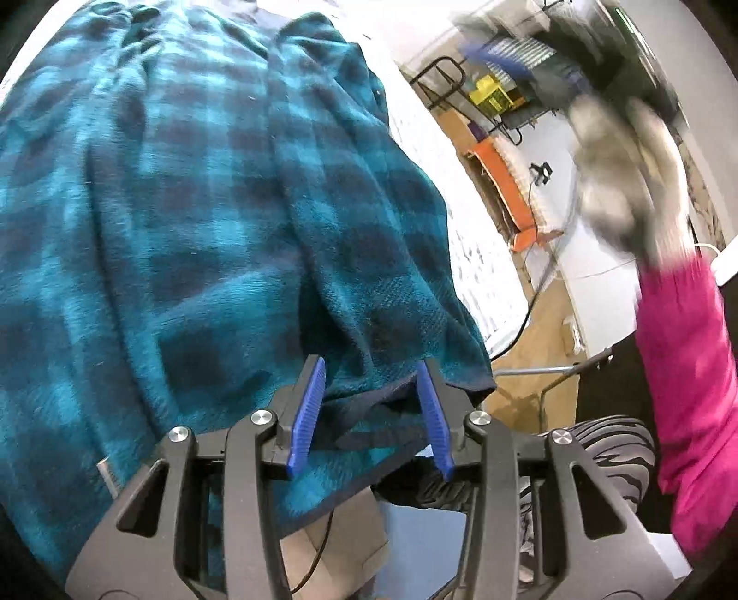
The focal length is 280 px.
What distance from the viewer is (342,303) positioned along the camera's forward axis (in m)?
0.15

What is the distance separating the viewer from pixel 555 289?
7.019 feet

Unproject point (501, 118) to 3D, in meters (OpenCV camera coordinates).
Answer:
(1.308, -1.696, 2.198)

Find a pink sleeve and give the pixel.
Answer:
[683, 369]

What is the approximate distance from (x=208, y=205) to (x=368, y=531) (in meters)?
0.47

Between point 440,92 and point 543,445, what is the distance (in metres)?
2.73

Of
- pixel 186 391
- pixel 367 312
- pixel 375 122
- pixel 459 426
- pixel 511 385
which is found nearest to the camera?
pixel 459 426

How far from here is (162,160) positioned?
11.2 cm

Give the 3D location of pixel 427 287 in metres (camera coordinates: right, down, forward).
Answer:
(0.038, -0.002, 0.182)

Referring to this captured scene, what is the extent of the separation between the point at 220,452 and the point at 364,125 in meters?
0.23

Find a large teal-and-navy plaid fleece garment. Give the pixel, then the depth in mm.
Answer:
[185,208], 117 mm

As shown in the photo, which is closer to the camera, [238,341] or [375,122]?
[238,341]

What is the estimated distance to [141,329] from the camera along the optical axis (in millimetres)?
89

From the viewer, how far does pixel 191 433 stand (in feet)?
0.21

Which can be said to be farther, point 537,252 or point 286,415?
point 537,252

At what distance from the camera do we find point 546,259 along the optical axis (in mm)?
2209

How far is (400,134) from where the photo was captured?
369 mm

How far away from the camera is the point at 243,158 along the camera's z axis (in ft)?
0.49

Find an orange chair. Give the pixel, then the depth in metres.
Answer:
[508, 185], 1.595 metres

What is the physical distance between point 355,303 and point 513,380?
3.710ft
